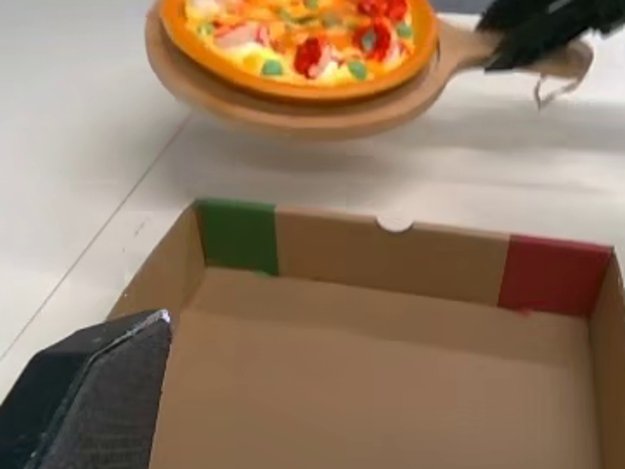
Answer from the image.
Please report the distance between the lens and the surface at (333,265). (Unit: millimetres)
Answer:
363 mm
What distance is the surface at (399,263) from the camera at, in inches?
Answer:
13.8 in
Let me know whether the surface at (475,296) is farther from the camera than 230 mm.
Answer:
yep
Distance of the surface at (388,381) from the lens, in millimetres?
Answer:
311 mm
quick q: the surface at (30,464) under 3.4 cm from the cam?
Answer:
nope
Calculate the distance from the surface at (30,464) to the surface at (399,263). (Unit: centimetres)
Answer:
29.8 cm
